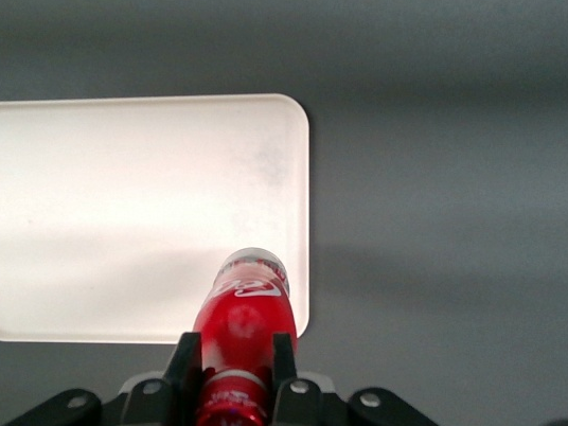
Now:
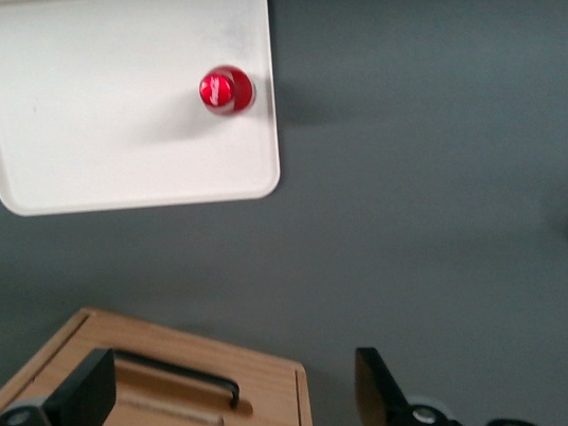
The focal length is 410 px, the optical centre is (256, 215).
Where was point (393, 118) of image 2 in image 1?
[446, 263]
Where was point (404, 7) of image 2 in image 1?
[465, 143]
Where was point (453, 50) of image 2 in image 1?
[519, 193]
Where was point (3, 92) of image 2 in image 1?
out of view
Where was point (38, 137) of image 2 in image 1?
[30, 253]
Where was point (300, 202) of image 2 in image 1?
[330, 351]
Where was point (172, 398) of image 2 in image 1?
out of view
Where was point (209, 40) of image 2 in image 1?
[238, 163]
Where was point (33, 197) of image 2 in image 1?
[15, 320]
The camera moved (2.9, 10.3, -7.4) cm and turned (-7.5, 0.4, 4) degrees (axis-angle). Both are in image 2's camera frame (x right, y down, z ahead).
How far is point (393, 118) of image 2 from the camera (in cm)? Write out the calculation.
Same point in image 1: (446, 263)
Lens distortion: small
Without the rotation = (446, 263) rotated by (7.5, -0.4, -4) degrees = (443, 196)
Disparity in y = 196 - 118 = 78 px
Pixels from centre = 196 - 215 = -19 px
Depth = (focal length * move down - pixels from centre * move ahead) / disparity = (410 * 10.3 - (-19) * (-7.4)) / 78 = (4223 - 140.6) / 78 = 4082.4 / 78 = 52.3 cm
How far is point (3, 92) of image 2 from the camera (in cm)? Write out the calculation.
Same point in image 1: out of view, so can't triangulate
Depth ≈ 51.5 cm
